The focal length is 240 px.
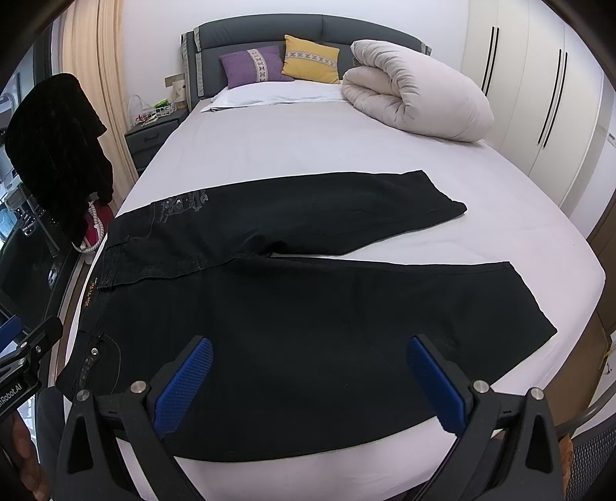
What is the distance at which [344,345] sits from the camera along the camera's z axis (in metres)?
0.271

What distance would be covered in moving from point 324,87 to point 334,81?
250 mm

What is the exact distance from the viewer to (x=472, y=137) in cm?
95.4

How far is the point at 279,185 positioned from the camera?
48.8 centimetres

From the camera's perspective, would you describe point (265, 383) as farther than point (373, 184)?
No

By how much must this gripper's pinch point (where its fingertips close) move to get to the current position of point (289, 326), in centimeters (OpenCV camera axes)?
(-2.2, 3.8, 15.5)

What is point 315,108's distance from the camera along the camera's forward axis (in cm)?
109.6

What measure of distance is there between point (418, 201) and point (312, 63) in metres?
1.634

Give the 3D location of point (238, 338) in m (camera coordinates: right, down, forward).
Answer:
(-0.081, 0.087, 0.269)

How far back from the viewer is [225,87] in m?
1.440

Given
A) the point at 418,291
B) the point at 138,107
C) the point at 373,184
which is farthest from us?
the point at 138,107

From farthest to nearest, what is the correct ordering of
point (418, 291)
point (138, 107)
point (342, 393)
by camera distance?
1. point (138, 107)
2. point (418, 291)
3. point (342, 393)

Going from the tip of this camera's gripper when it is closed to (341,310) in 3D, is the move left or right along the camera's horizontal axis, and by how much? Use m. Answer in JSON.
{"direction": "right", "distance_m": 0.044}

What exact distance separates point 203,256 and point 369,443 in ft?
1.123

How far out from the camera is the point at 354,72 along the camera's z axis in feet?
3.509

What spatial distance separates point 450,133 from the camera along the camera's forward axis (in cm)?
91.5

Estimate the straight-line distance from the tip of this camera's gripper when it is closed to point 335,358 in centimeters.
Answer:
15.2

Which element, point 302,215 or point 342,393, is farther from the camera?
point 302,215

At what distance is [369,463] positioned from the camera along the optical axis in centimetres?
18.2

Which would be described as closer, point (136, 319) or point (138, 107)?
point (136, 319)

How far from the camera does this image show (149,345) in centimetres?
25.2

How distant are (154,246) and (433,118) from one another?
1181mm

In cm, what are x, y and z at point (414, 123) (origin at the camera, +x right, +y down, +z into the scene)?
(49.8, -65.3, 86.5)

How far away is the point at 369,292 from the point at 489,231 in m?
0.406

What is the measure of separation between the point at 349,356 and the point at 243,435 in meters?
0.151

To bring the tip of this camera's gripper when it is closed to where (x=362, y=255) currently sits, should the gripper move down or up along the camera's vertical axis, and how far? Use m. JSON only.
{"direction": "up", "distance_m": 0.053}

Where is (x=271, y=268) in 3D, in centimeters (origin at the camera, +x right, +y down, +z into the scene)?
(-5.0, 0.3, 34.1)
